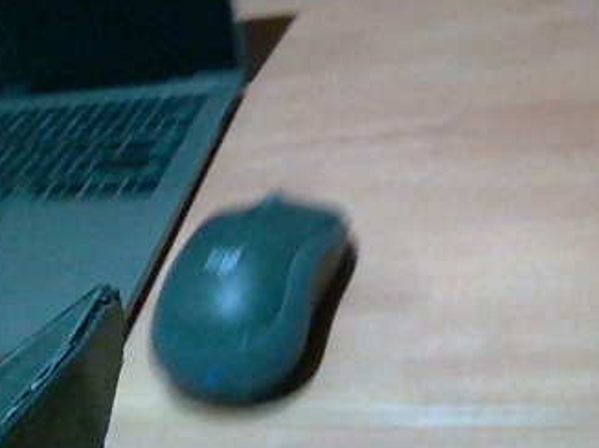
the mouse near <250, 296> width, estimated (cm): 6
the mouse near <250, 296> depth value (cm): 24
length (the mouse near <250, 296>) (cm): 8
